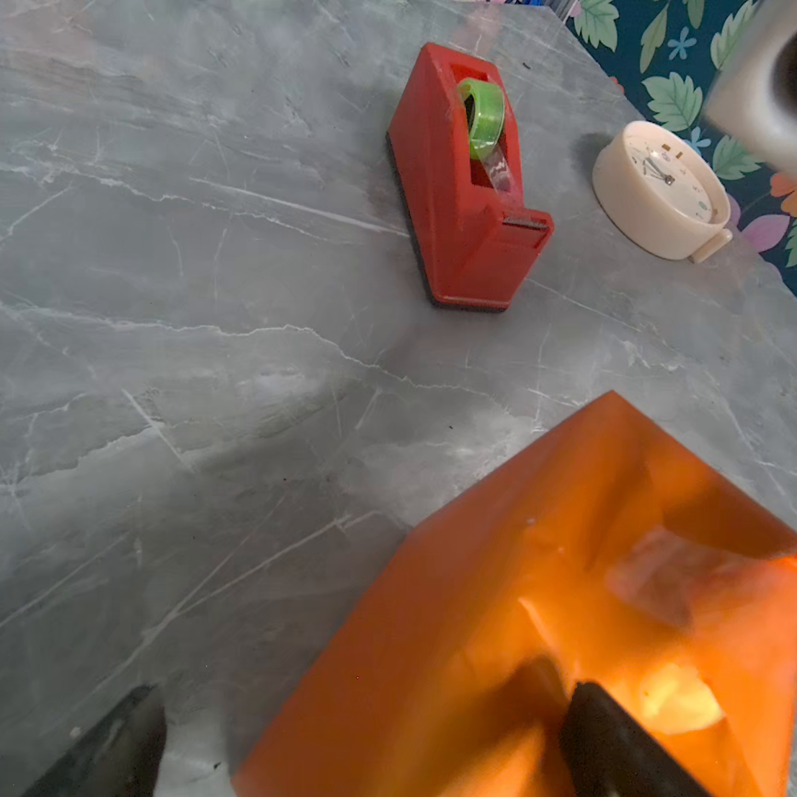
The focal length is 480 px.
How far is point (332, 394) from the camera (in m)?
0.26
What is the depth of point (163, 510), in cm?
21.0
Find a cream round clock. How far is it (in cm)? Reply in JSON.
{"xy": [658, 187], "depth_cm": 43.6}
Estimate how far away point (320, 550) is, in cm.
22.7
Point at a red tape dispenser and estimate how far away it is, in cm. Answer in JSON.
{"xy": [451, 133], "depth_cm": 29.3}
